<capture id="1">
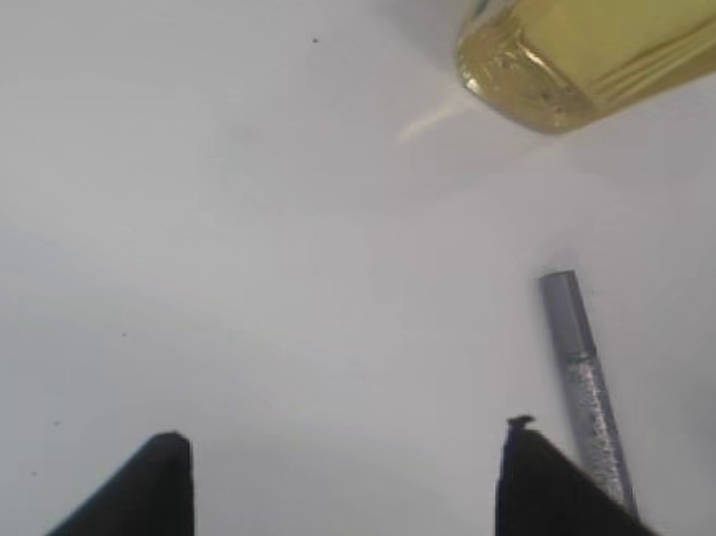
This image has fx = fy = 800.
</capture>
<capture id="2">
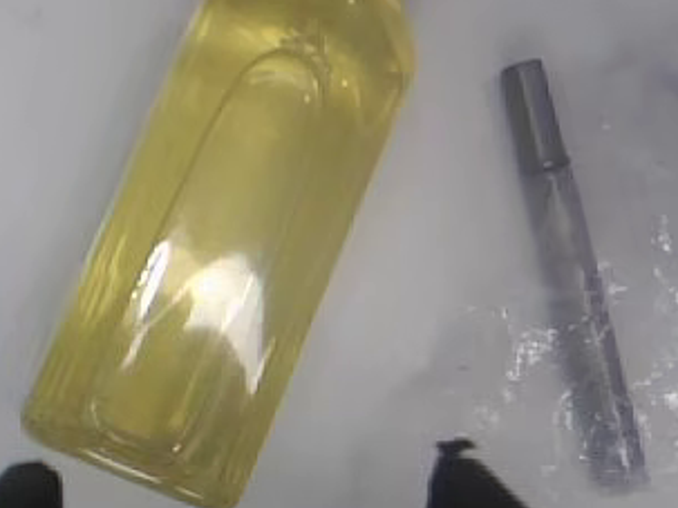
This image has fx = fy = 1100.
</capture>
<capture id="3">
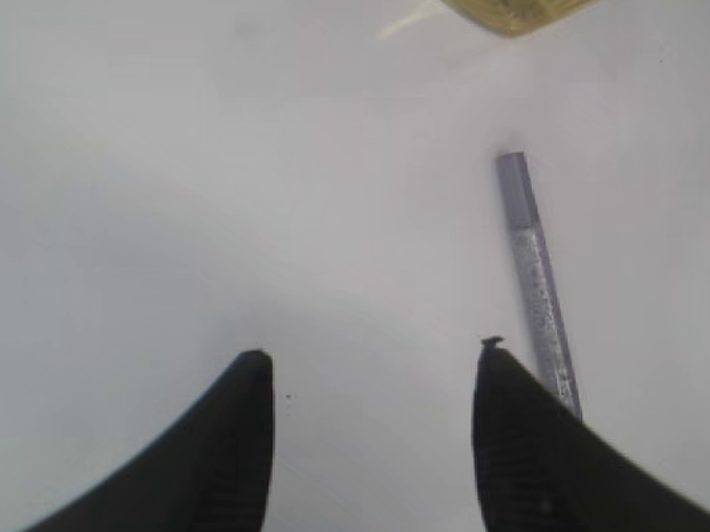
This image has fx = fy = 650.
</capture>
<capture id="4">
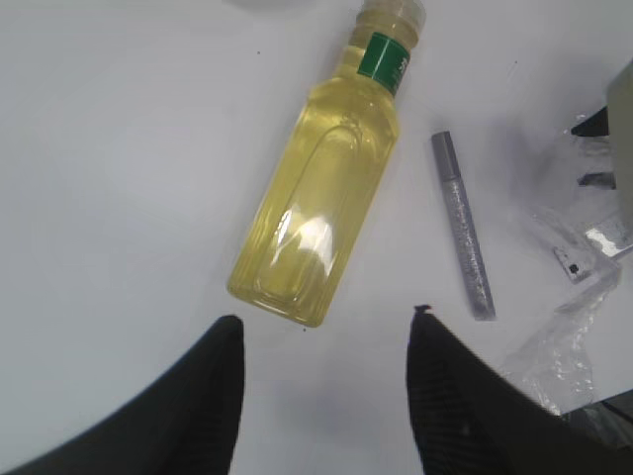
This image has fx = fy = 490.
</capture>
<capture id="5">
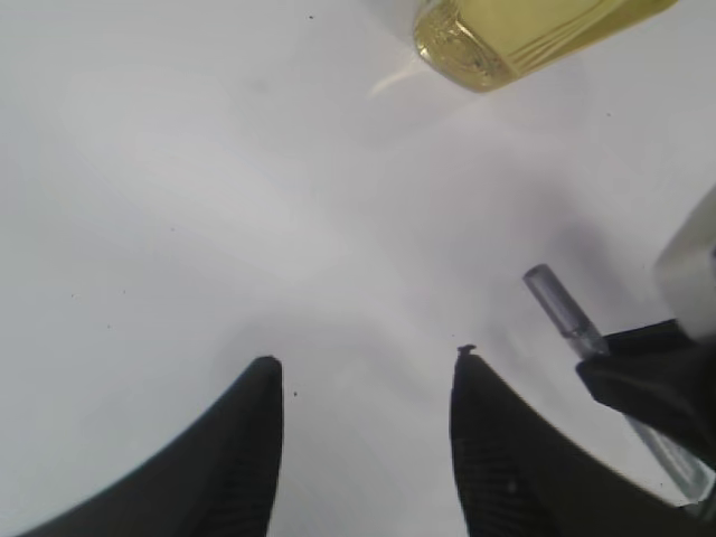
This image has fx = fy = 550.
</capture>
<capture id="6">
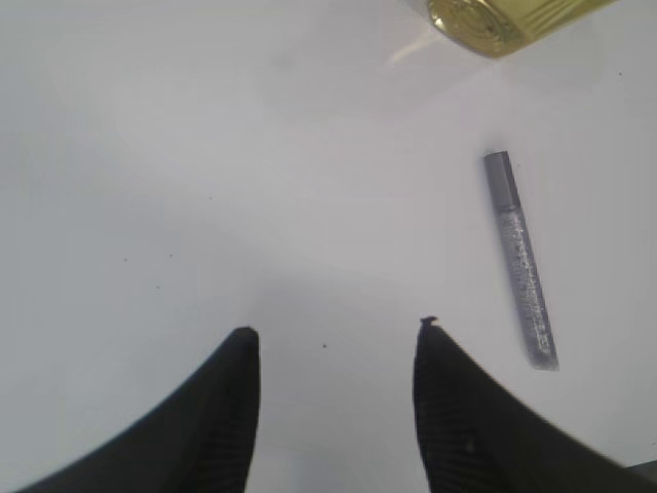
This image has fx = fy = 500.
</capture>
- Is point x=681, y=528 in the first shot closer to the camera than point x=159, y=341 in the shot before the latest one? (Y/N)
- N
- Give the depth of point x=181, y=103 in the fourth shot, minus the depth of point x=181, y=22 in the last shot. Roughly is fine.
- 0.07m
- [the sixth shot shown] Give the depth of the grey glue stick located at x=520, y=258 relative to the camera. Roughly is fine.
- 0.28m
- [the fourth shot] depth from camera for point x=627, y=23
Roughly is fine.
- 0.35m
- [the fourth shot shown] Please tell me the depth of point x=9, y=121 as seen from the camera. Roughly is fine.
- 0.31m
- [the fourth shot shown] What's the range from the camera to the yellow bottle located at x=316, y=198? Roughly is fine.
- 0.27m
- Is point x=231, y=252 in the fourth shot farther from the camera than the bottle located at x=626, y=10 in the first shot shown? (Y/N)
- Y
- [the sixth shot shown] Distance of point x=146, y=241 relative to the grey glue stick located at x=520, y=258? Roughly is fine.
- 0.20m
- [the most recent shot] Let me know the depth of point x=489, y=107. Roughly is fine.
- 0.28m
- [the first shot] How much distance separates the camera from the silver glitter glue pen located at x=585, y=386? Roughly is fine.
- 0.29m
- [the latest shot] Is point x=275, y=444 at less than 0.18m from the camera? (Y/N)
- N
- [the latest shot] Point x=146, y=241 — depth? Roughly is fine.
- 0.25m
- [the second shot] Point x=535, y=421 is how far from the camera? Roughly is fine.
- 0.34m
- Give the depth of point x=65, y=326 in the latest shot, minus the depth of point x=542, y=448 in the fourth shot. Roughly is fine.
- 0.18m
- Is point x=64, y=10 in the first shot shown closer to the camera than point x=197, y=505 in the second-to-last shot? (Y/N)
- N
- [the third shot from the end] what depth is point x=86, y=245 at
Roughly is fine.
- 0.31m
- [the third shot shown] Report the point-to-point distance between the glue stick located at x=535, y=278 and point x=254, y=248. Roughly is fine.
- 0.12m
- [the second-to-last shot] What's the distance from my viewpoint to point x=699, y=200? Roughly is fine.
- 0.33m
